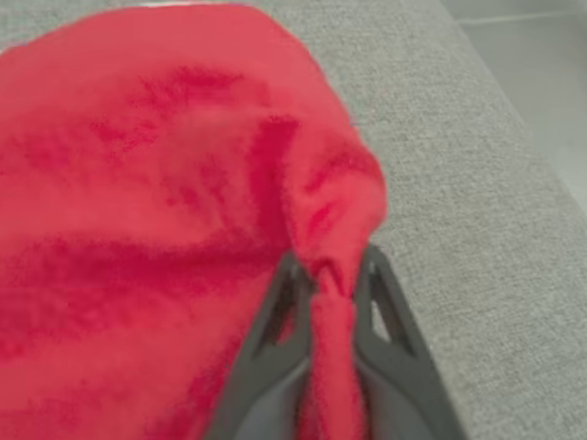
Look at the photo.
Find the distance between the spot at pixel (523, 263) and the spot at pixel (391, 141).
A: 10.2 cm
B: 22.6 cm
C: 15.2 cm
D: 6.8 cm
D
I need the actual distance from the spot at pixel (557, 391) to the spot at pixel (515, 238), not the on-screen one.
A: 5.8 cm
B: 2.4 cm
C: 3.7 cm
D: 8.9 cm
A
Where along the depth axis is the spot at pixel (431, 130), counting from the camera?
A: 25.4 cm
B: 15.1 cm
A
